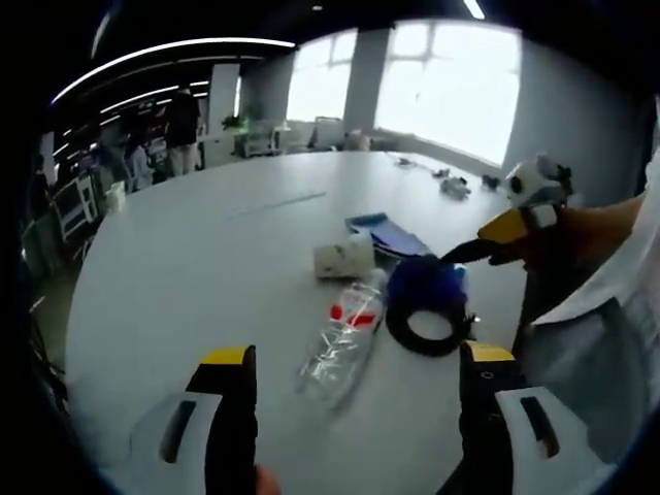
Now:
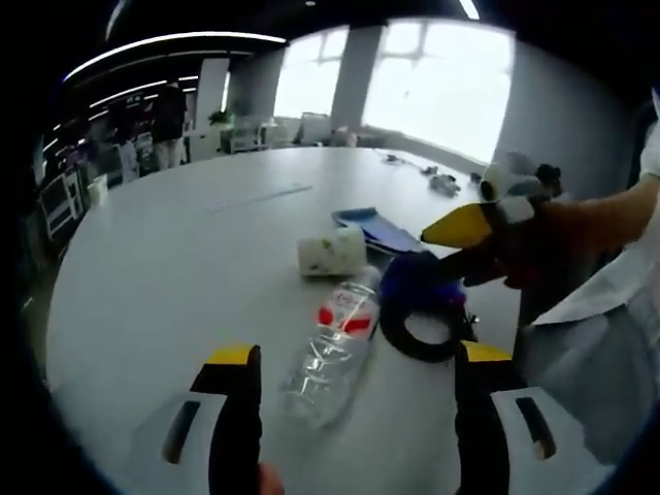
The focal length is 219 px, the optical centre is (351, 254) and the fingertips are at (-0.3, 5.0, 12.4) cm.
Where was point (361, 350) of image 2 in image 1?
[366, 342]
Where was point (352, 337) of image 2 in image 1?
[358, 330]
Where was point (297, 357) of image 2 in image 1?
[310, 346]
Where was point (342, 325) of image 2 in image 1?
[351, 321]
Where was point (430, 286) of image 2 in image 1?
[434, 287]
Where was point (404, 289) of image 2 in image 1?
[409, 290]
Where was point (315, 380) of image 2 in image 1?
[325, 365]
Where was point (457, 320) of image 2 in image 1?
[458, 318]
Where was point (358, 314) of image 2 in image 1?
[365, 311]
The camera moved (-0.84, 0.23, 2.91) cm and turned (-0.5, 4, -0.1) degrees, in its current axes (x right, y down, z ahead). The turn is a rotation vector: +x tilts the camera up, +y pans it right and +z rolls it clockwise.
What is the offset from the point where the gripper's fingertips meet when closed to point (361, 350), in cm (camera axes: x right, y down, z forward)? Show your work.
In image 1: (366, 342)
Lens distortion: too large to triangulate
Depth ≈ 16.7 cm
Right of the camera ≈ 0.9 cm
Down from the camera ≈ 7.9 cm
From the fingertips = (right, down, depth) − fingertips = (0.9, 7.9, 16.7) − (-0.3, 5.0, 12.4) = (1.2, 2.9, 4.3) cm
If I closed now, would that point be between the fingertips? no
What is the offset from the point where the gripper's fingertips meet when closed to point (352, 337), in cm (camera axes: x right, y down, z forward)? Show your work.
In image 1: (358, 330)
Lens distortion: small
Corrected for the turn = (358, 330) rotated by (0.5, -4, 0.1) degrees = (343, 328)
Disparity in x = 343 − 352 = -9 px, too small to triangulate
Depth ≈ 16.4 cm
Right of the camera ≈ 0.1 cm
Down from the camera ≈ 6.6 cm
From the fingertips = (right, down, depth) − fingertips = (0.1, 6.6, 16.4) − (-0.3, 5.0, 12.4) = (0.4, 1.6, 4.0) cm
If I closed now, would that point be between the fingertips? no
